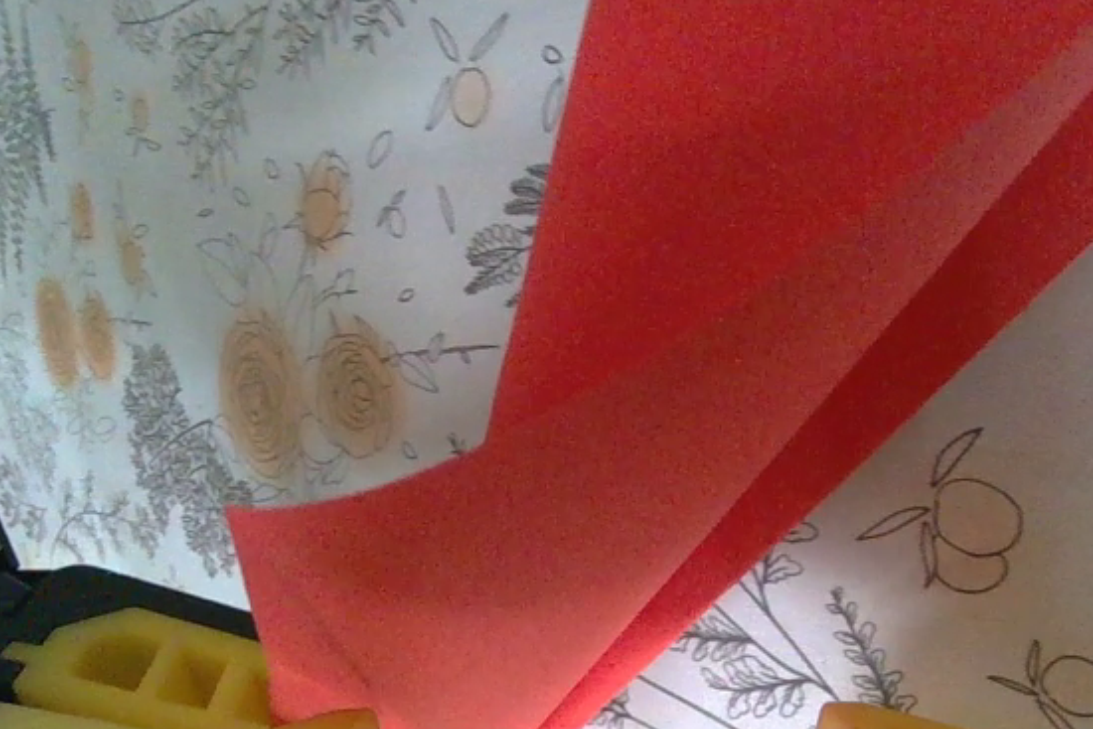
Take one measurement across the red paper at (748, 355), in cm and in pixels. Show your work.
Real size ≈ 5.6 cm
Opposite edges: (556, 154), (853, 464)
Size in the image = √((853 - 556)² + (464 - 154)²) = 429 px
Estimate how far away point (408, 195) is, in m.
0.141
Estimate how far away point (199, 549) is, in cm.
22.6
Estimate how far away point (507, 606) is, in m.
0.092
